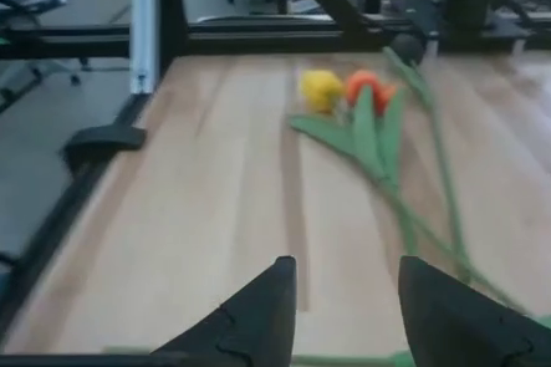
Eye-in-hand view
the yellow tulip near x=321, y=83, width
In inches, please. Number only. 1.4
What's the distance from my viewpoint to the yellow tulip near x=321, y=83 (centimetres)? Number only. 35.0
